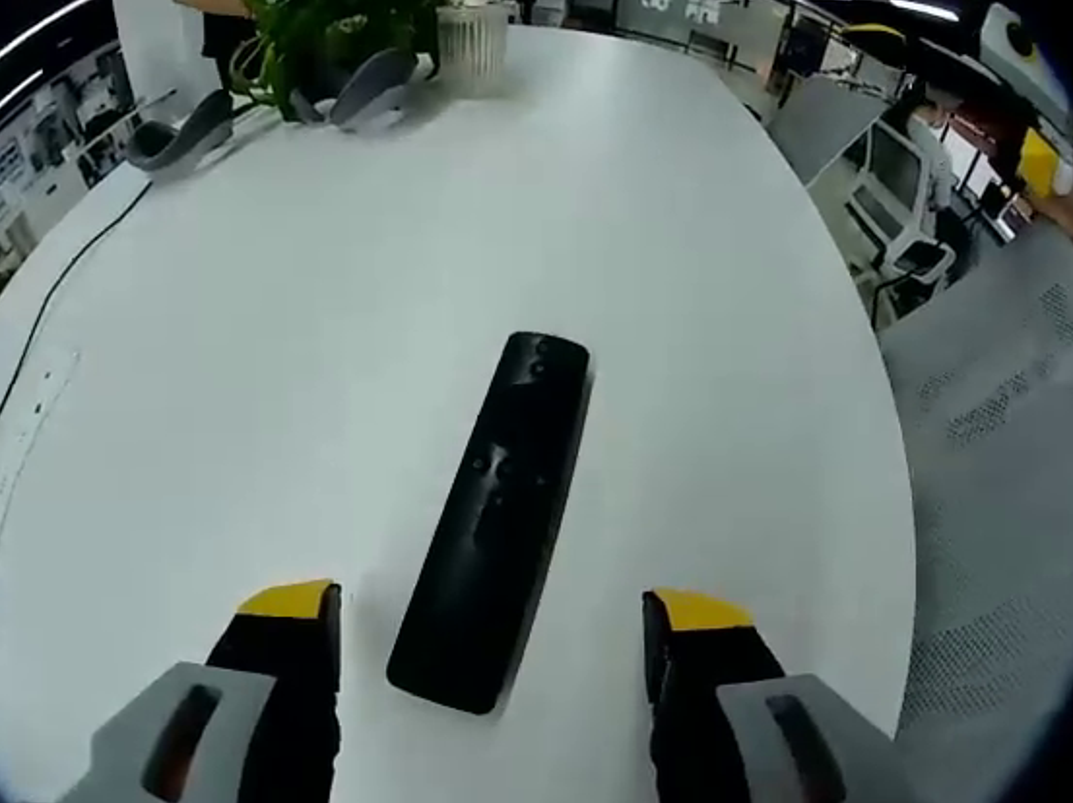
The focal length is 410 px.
How broad is the slim black remote located at (x=493, y=518) in mm? Answer in JSON.
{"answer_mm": 41}

depth from camera for the slim black remote located at (x=493, y=518)
Answer in mm. Answer in JSON.
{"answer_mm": 135}

